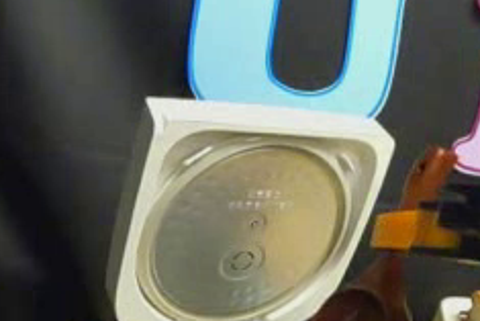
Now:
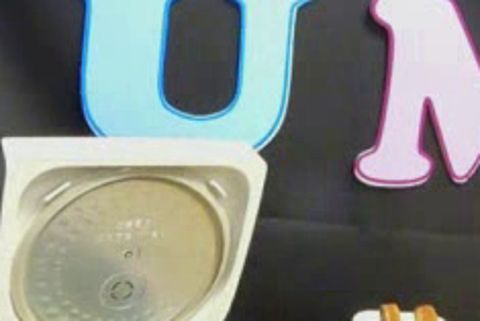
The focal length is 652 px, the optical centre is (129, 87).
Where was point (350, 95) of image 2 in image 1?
[452, 81]
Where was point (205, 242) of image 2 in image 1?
[326, 216]
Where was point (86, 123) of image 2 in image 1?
[193, 91]
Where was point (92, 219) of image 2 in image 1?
[226, 186]
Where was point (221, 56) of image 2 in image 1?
[330, 33]
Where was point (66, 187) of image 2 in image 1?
[207, 151]
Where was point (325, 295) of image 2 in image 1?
[408, 280]
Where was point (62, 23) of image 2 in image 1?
out of view
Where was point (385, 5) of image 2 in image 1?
out of view
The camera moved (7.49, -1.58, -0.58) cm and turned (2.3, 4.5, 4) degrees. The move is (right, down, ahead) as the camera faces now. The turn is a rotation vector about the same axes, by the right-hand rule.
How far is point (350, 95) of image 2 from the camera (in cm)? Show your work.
Same point in image 1: (452, 81)
Lens distortion: too large to triangulate
Depth ≈ 86.4 cm
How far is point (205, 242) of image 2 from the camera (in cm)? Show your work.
Same point in image 1: (326, 216)
Lens distortion: too large to triangulate
Depth ≈ 57.6 cm
